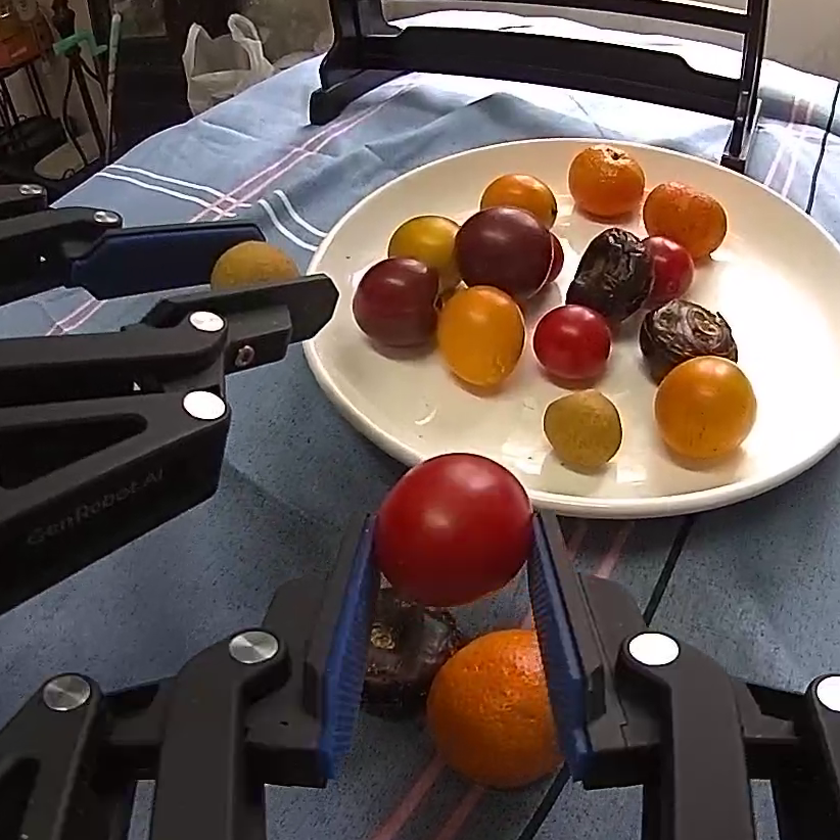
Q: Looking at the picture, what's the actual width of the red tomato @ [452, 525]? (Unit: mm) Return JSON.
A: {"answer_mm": 28}
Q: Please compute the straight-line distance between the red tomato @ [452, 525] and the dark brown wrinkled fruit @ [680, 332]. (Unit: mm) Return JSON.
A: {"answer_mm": 163}
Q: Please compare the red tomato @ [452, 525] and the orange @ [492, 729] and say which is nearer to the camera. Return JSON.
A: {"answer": "red tomato"}
